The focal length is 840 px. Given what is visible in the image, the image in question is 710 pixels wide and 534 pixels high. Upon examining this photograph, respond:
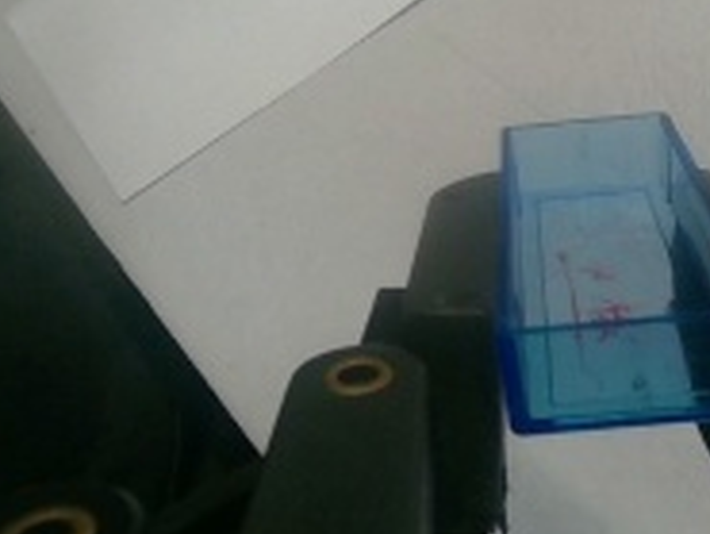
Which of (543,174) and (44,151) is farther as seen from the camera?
(44,151)

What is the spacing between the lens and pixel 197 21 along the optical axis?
0.911 ft

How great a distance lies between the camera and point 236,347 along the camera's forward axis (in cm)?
21.4

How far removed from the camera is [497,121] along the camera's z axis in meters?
0.222

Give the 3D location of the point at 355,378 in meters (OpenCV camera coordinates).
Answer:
(0.000, 0.010, 0.076)

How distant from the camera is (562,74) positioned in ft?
0.732

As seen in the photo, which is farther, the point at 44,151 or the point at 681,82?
the point at 44,151

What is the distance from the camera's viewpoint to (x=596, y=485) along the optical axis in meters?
0.170

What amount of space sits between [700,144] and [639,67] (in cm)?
3.1

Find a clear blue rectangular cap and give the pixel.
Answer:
(631, 286)

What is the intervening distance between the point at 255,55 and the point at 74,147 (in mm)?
59

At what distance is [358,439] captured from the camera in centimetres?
6.6

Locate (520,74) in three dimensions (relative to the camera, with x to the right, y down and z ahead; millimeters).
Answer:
(46, -54, 228)

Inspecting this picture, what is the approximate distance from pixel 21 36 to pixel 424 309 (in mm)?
263

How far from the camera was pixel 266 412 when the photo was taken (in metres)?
0.203

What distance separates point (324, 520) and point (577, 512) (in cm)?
12.5

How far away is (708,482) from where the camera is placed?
163mm

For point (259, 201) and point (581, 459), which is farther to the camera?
point (259, 201)
